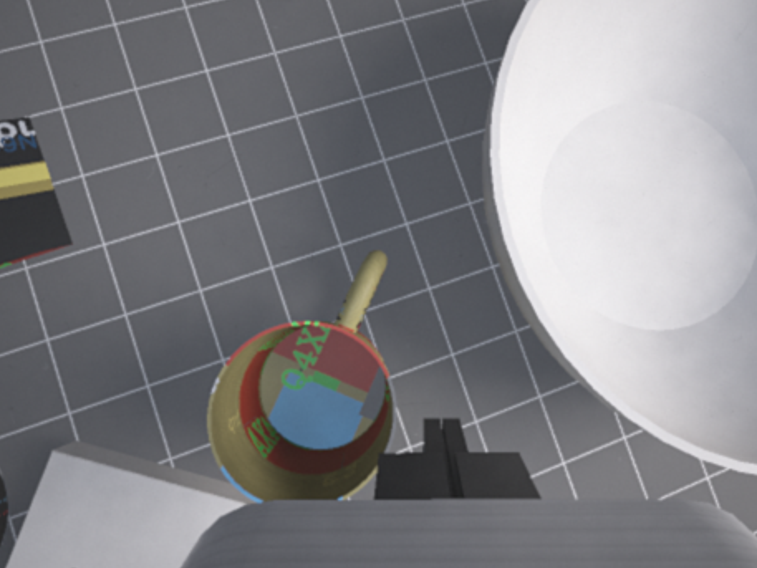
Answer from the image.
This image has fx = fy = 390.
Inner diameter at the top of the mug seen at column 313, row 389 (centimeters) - 6.8 centimetres
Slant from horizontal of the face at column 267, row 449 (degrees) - 89°
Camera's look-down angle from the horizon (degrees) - 85°
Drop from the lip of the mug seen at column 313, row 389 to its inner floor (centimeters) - 6.6 centimetres
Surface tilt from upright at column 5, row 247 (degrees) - 75°
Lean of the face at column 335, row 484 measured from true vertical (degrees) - 0°
